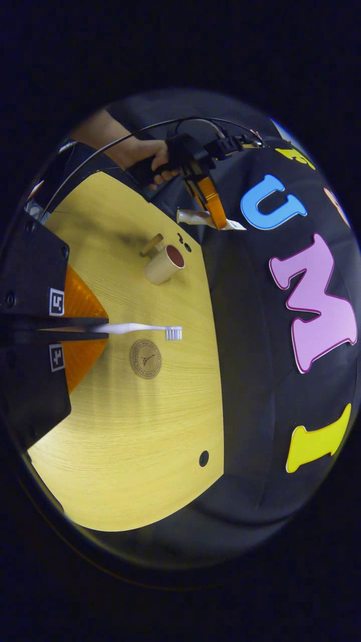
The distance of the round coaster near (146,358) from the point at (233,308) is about 40.2 cm.
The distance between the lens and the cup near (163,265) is 38.0 cm.
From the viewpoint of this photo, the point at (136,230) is 44.8 cm away.
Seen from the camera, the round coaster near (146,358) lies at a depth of 33.8 cm.
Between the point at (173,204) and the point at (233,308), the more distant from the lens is the point at (173,204).
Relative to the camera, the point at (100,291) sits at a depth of 29.5 cm.
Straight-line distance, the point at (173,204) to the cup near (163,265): 78.2 cm.
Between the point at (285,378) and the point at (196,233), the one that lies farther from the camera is the point at (196,233).
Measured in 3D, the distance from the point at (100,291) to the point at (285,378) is 56.8 cm.
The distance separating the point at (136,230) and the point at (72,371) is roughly 50.0 cm.
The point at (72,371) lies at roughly 7.6 cm from the camera.
